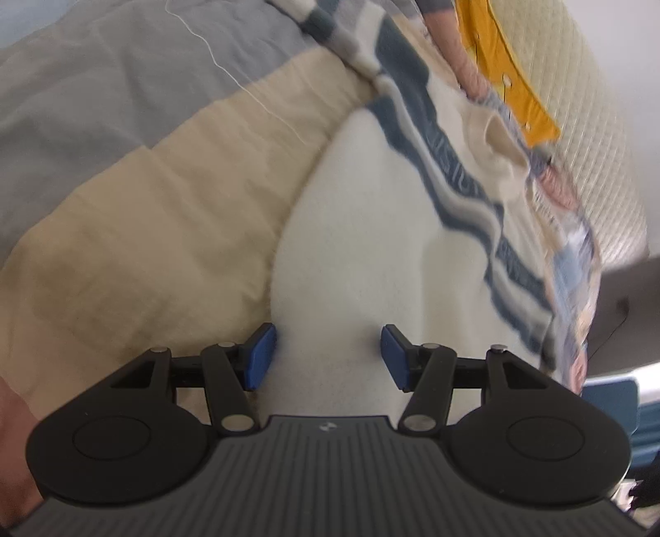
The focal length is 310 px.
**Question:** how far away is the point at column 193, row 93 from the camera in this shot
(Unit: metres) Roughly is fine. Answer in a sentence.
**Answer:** The z-distance from the camera to the point at column 193, row 93 is 0.18 m.

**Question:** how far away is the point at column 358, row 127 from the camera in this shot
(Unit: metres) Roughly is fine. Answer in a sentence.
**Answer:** The z-distance from the camera to the point at column 358, row 127 is 0.25 m.

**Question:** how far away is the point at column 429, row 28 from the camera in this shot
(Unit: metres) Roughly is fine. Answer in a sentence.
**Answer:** The z-distance from the camera to the point at column 429, row 28 is 0.55 m.

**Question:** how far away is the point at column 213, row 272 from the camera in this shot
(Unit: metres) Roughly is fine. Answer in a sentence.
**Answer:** The z-distance from the camera to the point at column 213, row 272 is 0.15 m.

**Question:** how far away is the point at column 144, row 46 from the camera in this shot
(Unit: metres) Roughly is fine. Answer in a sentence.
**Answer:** The z-distance from the camera to the point at column 144, row 46 is 0.16 m.

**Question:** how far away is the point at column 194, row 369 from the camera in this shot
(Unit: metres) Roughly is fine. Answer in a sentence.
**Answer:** The z-distance from the camera to the point at column 194, row 369 is 0.09 m.

